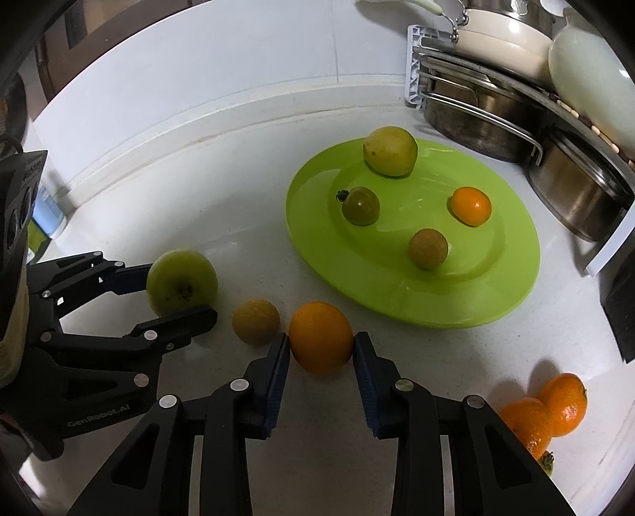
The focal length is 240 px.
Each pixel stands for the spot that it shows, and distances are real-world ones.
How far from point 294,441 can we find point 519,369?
0.487ft

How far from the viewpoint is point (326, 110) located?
348 mm

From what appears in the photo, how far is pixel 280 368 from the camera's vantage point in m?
0.094

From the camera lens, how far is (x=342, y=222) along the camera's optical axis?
183 mm

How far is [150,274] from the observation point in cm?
12.2

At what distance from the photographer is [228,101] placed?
0.301m

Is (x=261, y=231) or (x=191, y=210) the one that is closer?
(x=261, y=231)

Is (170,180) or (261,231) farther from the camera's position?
(170,180)

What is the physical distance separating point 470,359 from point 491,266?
0.233ft

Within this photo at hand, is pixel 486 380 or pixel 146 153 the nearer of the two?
pixel 486 380

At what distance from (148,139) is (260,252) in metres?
0.346

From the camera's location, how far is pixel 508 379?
11.1 cm

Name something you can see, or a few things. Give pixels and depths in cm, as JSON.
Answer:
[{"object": "orange", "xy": [320, 336], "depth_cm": 10.9}, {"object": "green plate", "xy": [516, 278], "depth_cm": 13.2}, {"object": "small tan fruit", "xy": [256, 320], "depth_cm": 12.8}]

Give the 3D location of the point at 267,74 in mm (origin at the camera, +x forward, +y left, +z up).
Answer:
(285, 85, 313)

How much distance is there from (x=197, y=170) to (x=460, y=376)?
1.145 feet

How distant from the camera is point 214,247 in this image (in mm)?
190

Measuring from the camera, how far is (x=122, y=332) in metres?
0.151

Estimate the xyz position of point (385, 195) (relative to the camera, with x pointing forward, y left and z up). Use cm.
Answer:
(20.2, -5.6, 6.8)
